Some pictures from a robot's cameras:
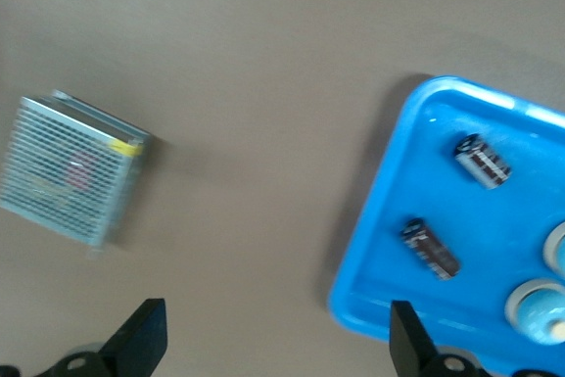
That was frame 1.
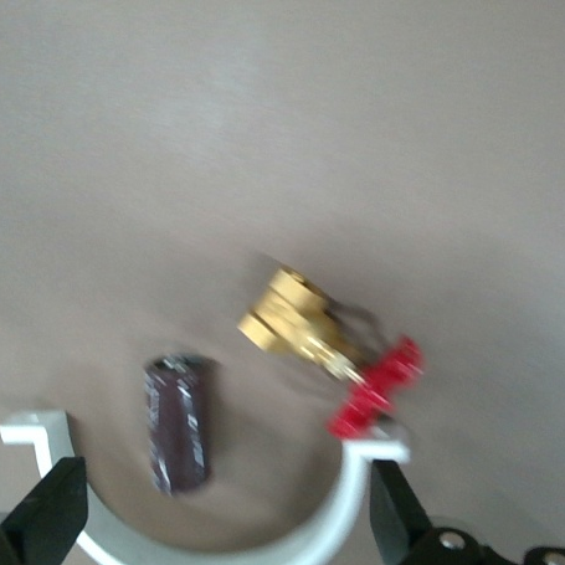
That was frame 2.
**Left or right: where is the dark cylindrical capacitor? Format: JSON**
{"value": "left"}

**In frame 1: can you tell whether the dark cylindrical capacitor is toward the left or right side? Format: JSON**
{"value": "right"}

